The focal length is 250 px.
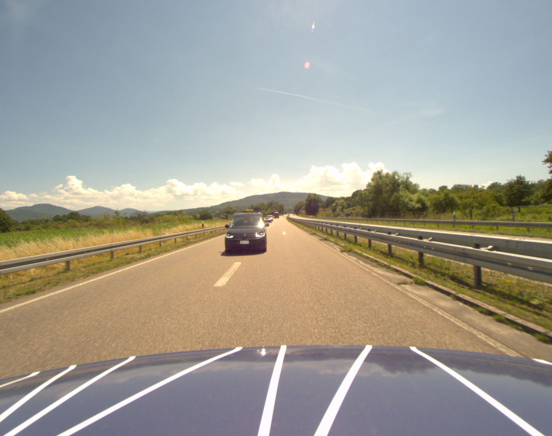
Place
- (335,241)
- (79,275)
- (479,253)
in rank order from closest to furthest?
1. (479,253)
2. (79,275)
3. (335,241)

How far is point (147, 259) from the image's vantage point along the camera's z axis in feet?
34.7

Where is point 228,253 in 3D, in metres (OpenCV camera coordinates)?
(-2.02, 1.56, 11.03)

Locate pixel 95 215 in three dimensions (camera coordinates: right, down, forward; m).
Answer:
(-37.51, -0.54, 53.71)

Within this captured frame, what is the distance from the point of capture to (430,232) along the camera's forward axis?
19145 millimetres

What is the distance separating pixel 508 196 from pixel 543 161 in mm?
55789

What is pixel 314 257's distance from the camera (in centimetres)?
980

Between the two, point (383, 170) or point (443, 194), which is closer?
point (443, 194)

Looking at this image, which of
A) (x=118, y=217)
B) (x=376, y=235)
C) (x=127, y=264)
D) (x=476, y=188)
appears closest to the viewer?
(x=127, y=264)

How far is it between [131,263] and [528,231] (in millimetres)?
21894

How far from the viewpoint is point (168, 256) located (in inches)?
465

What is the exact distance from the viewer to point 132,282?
707 centimetres

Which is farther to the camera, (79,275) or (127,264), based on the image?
(127,264)

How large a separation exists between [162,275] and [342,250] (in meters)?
7.46

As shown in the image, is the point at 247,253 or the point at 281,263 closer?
the point at 281,263

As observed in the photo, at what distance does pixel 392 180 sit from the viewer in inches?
2118

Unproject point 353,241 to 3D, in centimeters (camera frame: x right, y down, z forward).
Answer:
(440, 134, 1409)

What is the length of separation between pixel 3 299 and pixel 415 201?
50.2 m

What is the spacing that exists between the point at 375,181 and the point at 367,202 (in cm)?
680

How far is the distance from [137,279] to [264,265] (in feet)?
12.6

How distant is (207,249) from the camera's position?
45.1 feet

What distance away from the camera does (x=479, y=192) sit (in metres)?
39.0

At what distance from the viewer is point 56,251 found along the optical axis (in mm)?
9923
